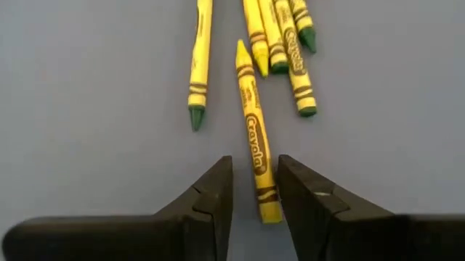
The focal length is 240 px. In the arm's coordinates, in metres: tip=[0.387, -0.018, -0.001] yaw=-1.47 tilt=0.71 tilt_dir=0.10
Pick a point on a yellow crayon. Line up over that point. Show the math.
Yellow crayon: pixel (256, 130)
Where the gripper would land: (254, 170)
Offset right in the picture ≈ 0.002 m
Offset up in the picture ≈ 0.018 m
Picture right, in the arm's axes = (cos(yaw), sin(yaw)) = (cos(-1.47), sin(-1.47)) = (0.101, -0.995)
Picture up, in the arm's axes = (-sin(yaw), cos(yaw)) = (0.995, 0.101)
Move = offset right * picture right + offset up * picture up = 0.002 * (0.101, -0.995) + 0.018 * (0.995, 0.101) = (0.018, 0.000) m
Goal = tip + move = (0.387, -0.018) + (0.018, 0.000) = (0.405, -0.018) m
Distance to move = sqrt(0.018^2 + 0.000^2) = 0.018 m
Already lined up (within 0.02 m)? 0.018 < 0.02, so yes
